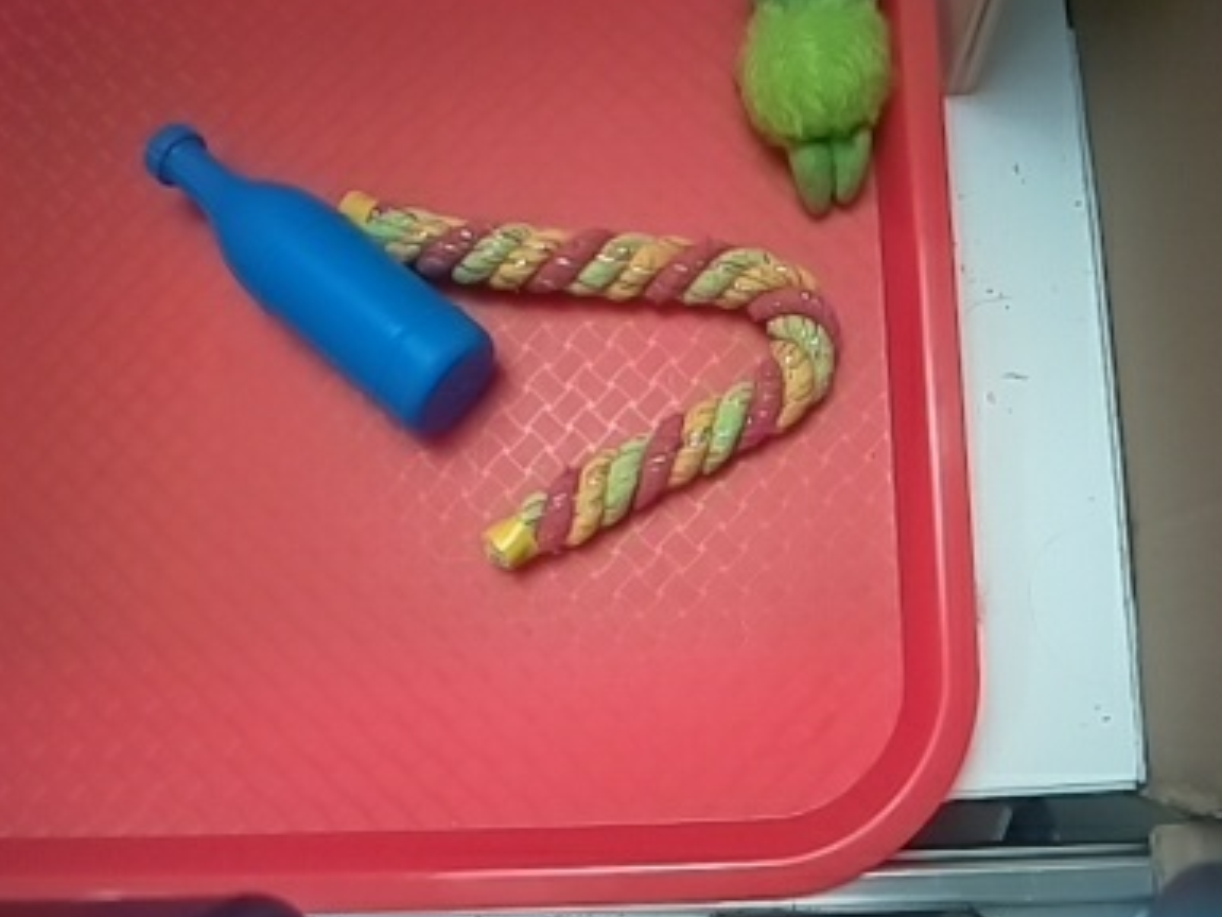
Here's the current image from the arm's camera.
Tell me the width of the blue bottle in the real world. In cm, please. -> 3.1
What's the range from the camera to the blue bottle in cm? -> 26.9
